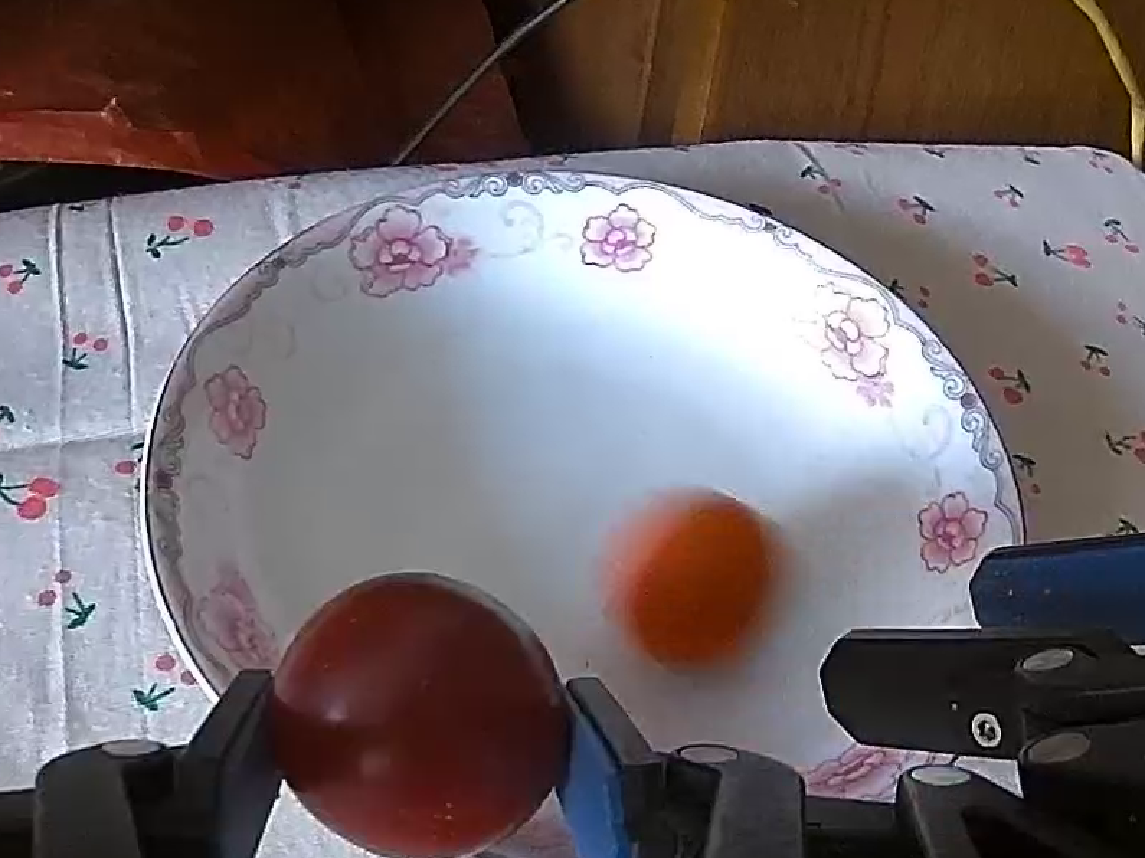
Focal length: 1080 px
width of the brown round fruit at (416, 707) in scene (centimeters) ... 3.9
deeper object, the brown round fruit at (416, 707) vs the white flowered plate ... white flowered plate
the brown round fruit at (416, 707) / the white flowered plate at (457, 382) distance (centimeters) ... 13.7
